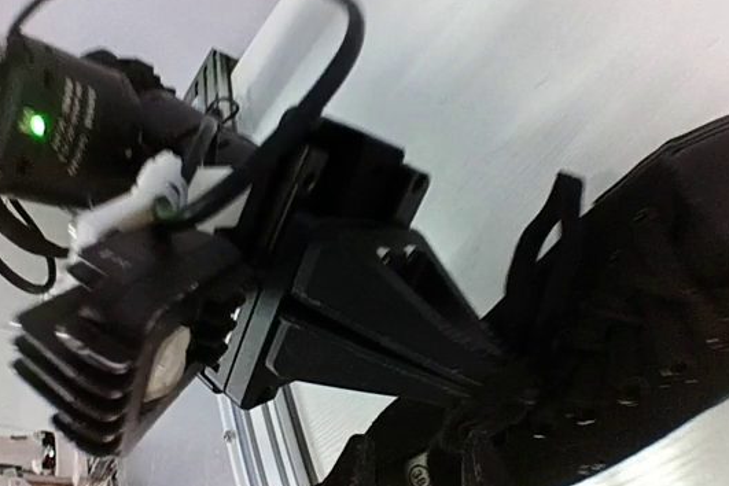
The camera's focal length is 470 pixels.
What advance is still needed to bring the fingertips level with the shoe at (669,298)?
=> I'd say 0.039 m.
Give the horizontal offset in the image from the fingertips to the shoe at (669,298).
=> 0.071 m to the right or so.
how far is the shoe at (669,298) off the gripper line vertically in the hand cam
=> Looks like 0.009 m up.
